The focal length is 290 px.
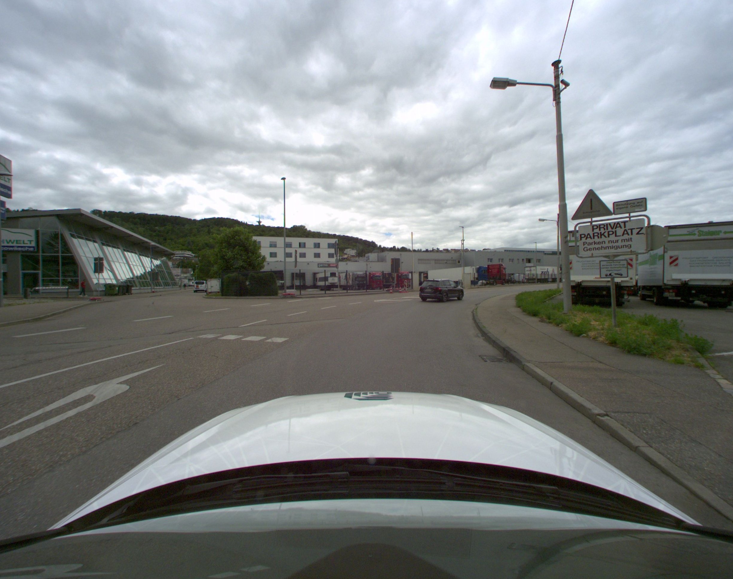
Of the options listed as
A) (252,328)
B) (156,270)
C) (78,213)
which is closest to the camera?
(252,328)

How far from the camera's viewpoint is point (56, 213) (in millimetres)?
30148

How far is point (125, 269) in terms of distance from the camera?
43.5m

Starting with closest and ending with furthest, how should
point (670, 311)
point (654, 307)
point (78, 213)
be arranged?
1. point (670, 311)
2. point (654, 307)
3. point (78, 213)

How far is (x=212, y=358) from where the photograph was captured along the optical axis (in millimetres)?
5698

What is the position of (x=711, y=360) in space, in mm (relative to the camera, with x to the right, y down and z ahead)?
(5676, 1153, 4849)

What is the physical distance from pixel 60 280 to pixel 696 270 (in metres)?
50.1

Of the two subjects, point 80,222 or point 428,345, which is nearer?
point 428,345

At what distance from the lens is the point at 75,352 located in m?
6.15

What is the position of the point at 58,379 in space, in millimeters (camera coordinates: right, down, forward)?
(-4767, 1379, 4479)

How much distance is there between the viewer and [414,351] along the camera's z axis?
654 cm

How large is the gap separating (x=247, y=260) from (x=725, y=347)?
38938mm

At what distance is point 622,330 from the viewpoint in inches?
265

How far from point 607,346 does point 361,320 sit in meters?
7.27

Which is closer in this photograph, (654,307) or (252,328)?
(252,328)

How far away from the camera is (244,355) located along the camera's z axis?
591 cm

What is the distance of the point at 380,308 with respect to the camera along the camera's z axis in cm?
1558

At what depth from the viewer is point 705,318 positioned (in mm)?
9372

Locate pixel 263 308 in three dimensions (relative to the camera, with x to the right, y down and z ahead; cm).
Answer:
(-544, 96, 1523)

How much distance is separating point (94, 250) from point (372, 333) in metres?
44.7

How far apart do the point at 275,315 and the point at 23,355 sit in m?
7.07

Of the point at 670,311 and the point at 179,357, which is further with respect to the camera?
the point at 670,311

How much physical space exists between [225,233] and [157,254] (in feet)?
135
